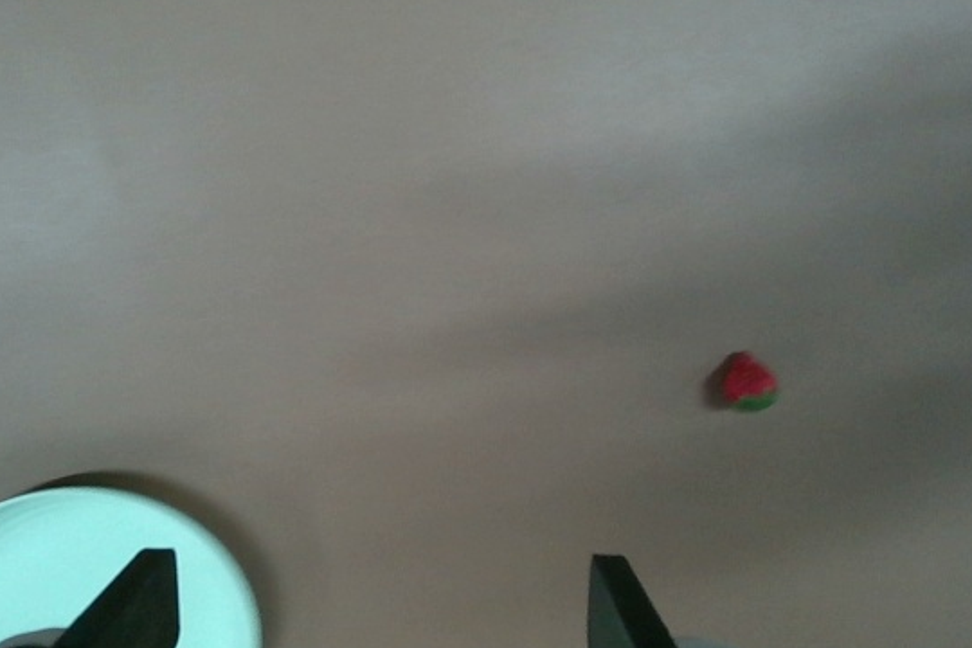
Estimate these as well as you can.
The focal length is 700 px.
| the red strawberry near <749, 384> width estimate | 0.032 metres |
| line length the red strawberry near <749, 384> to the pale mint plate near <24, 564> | 0.451 metres |
